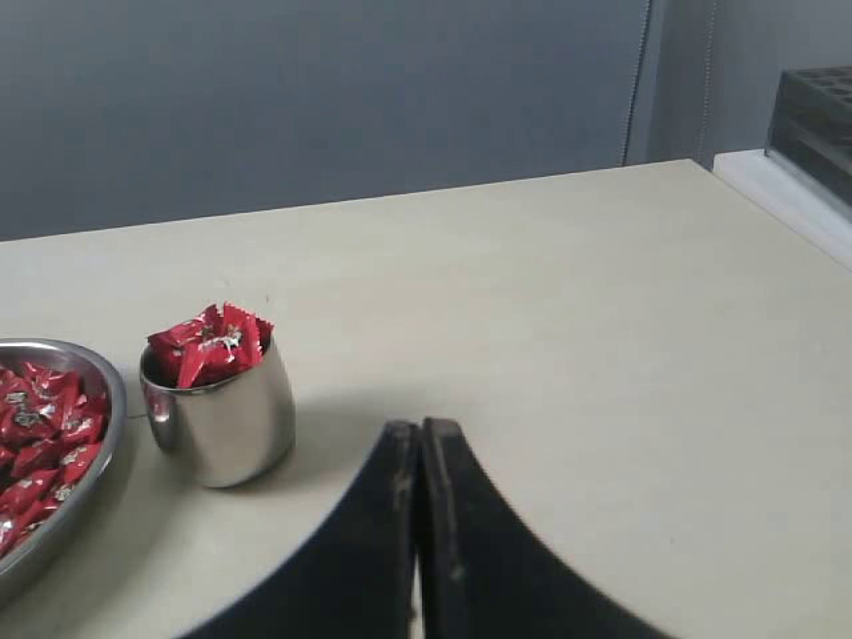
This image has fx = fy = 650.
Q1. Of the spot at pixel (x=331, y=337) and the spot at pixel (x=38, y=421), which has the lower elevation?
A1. The spot at pixel (x=331, y=337)

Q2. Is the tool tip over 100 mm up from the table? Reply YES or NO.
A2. YES

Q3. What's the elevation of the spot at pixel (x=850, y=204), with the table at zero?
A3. Around 16 mm

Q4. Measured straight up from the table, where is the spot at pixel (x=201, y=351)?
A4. Around 83 mm

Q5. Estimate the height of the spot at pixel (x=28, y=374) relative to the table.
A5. Around 24 mm

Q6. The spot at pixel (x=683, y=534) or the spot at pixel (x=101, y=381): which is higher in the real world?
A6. The spot at pixel (x=101, y=381)

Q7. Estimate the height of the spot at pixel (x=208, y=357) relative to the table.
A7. Around 84 mm

